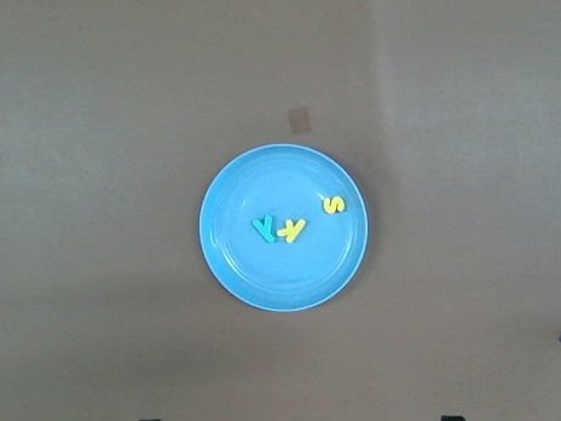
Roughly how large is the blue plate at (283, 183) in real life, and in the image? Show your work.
Real size ≈ 19.6 cm
Opposite edges: (283, 144), (283, 310)
Size in pixels = 310 - 144 = 166 px
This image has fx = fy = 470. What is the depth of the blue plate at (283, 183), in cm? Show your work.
Distance = focal length · real size / size in pixels = 470 · 19.6 / 166 = 55.5 cm
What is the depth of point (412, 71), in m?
0.55
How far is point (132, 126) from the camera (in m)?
0.56
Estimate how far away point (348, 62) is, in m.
0.55
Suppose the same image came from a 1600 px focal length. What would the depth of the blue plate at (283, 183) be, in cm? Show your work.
Distance = focal length · real size / size in pixels = 1600 · 19.6 / 166 = 188.9 cm
